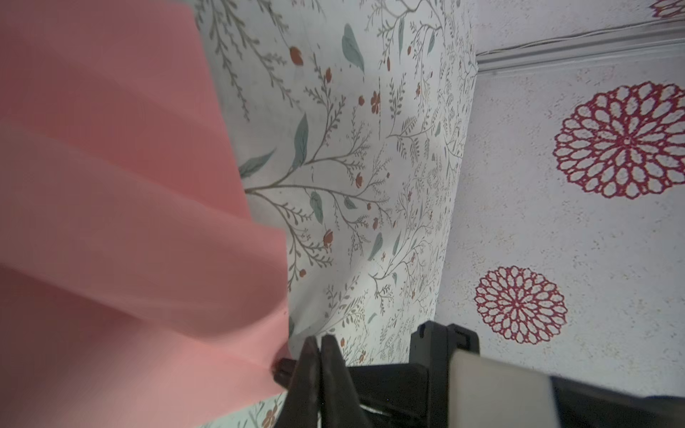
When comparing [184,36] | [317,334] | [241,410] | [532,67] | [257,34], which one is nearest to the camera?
[184,36]

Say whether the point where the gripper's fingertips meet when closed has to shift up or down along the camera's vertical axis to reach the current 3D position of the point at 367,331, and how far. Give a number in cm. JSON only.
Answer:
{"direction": "down", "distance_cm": 7.0}

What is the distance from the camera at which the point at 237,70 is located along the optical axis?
0.320 feet

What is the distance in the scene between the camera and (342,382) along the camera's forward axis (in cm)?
6.8

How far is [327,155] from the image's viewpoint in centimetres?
15.3

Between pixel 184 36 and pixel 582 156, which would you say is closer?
pixel 184 36

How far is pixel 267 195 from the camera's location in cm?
12.0

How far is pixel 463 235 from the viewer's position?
0.640 metres

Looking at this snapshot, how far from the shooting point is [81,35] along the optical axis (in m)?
0.061

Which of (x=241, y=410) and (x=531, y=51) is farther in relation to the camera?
(x=531, y=51)

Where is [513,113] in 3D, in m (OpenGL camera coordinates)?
(0.458, 0.221, -0.570)

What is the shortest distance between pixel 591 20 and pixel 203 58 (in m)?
0.715

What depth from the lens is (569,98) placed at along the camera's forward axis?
51.4cm

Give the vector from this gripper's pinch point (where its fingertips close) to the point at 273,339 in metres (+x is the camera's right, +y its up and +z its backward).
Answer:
(-0.027, -0.016, -0.040)

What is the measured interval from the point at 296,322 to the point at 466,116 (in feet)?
1.922

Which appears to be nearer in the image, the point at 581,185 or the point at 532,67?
the point at 581,185

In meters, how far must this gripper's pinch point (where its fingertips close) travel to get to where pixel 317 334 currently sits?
0.090

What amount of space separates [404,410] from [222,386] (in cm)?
8.6

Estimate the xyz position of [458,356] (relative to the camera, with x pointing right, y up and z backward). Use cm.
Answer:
(4.0, -3.9, -6.9)

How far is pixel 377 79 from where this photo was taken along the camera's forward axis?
190 millimetres

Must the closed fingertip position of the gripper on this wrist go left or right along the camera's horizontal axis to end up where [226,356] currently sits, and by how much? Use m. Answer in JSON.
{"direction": "left", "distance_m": 0.044}

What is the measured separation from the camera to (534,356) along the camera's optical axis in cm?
56.5

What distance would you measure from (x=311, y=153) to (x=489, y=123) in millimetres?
650

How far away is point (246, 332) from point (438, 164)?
0.388 meters

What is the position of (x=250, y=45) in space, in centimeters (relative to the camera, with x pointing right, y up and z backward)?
(-3.0, 6.5, -10.0)

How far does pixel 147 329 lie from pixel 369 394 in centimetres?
10.2

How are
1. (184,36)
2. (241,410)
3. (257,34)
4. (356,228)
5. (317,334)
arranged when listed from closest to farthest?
(184,36), (257,34), (241,410), (317,334), (356,228)
